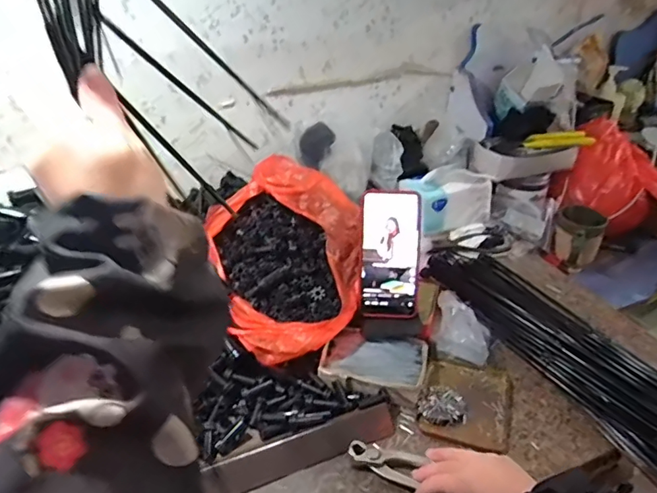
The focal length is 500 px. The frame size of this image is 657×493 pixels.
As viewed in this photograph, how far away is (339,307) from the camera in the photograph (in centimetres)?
63.5

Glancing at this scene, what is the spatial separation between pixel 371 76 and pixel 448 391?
23.98 inches

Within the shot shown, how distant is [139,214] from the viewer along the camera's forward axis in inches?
9.46

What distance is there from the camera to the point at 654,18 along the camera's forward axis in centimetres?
111.6

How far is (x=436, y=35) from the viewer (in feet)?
3.208

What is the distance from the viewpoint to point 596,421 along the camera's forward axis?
22.97 inches

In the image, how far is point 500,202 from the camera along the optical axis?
0.954 m

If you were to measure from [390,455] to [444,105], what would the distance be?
0.721 metres

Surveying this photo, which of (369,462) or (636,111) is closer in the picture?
(369,462)

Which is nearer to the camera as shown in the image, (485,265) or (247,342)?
(247,342)

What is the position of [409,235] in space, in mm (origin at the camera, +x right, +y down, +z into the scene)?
(107, -14, 653)

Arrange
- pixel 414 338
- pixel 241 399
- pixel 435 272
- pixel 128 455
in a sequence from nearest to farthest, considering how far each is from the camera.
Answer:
pixel 128 455, pixel 241 399, pixel 414 338, pixel 435 272

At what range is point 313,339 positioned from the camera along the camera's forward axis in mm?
602

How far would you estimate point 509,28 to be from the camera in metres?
1.023

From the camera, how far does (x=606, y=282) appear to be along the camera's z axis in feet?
3.016

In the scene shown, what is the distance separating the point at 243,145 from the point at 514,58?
2.064ft

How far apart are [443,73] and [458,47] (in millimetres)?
55

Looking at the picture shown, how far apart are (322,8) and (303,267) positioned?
18.15 inches

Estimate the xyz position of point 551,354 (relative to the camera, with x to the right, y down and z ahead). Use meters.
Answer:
(0.288, 0.139, 0.641)

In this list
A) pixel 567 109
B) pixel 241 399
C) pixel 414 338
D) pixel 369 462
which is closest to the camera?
pixel 369 462

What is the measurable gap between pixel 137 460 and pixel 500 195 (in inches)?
34.49

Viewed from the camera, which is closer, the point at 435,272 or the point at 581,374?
the point at 581,374

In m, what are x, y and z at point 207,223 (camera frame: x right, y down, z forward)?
(-0.170, -0.032, 0.706)
